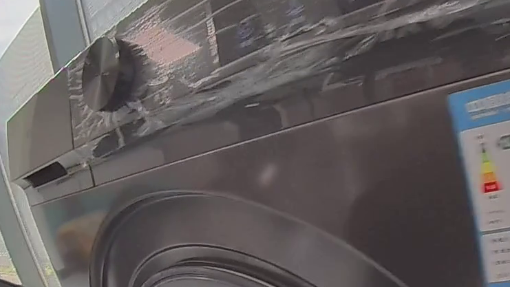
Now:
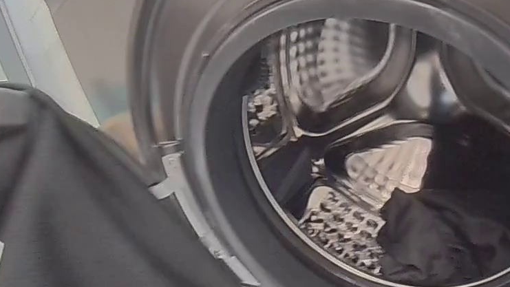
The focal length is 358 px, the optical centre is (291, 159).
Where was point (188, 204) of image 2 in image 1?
out of view
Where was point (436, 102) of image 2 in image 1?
hidden
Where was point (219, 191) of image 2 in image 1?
out of view
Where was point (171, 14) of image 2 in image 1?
[121, 251]
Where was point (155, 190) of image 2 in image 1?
out of view
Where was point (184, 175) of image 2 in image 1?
out of view
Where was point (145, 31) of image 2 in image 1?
[103, 253]
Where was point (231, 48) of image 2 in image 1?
out of view
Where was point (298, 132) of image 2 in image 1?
out of view
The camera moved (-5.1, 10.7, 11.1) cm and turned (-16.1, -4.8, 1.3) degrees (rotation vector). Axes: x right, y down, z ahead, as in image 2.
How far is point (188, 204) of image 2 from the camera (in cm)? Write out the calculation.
In image 1: out of view, so can't triangulate
Depth ≈ 36.7 cm
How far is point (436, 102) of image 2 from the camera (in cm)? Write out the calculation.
In image 1: hidden, so can't triangulate
Depth ≈ 47.0 cm
